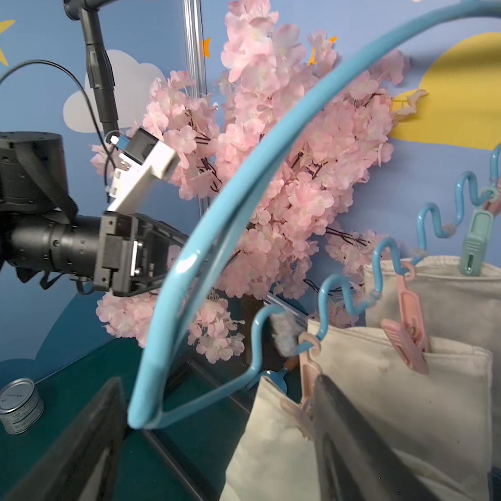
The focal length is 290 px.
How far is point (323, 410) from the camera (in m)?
0.086
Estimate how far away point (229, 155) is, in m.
0.441
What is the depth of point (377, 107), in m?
0.429
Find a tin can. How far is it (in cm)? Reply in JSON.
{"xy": [19, 404], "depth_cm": 59.5}
